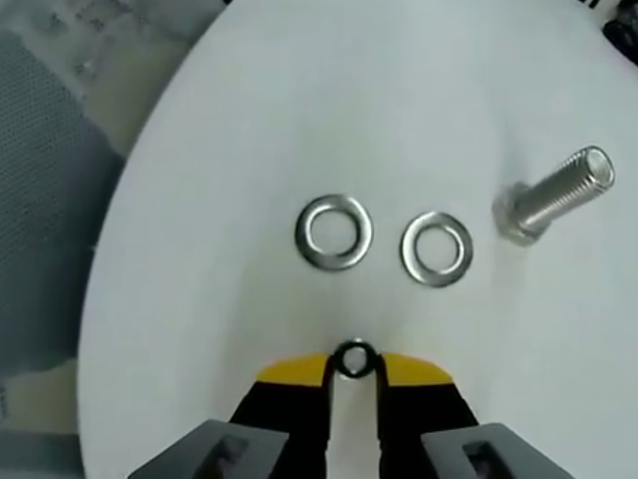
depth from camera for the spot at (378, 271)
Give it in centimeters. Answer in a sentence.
I'd say 13.2 centimetres.
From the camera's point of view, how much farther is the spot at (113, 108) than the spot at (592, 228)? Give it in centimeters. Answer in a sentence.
The spot at (113, 108) is 4.3 centimetres farther back.
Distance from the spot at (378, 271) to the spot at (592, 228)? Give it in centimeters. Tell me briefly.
Straight line: 14.1 centimetres.
